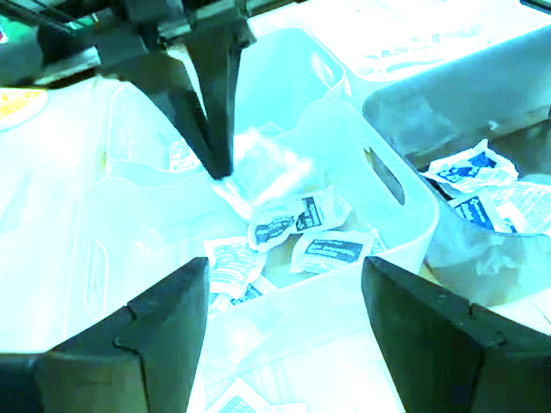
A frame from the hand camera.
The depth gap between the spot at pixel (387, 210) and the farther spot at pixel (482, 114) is 65 millimeters.
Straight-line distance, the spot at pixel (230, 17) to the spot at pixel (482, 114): 217 millimeters.
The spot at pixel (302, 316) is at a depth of 183 millimeters.
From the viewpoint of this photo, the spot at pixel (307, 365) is 209 millimeters away.
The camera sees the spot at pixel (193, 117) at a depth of 180 millimeters.
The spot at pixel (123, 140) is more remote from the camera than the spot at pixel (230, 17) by 155 millimeters.
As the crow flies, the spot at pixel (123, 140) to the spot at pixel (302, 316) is 234 millimeters.
